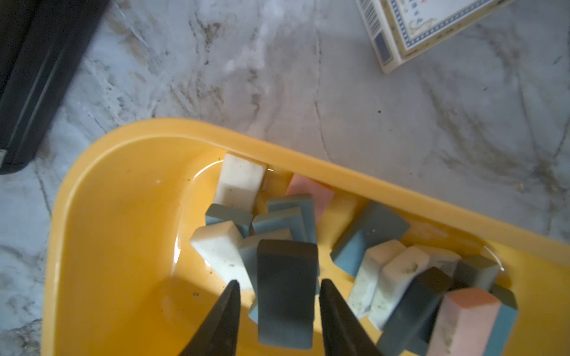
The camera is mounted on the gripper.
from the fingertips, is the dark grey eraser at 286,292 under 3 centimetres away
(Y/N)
Y.
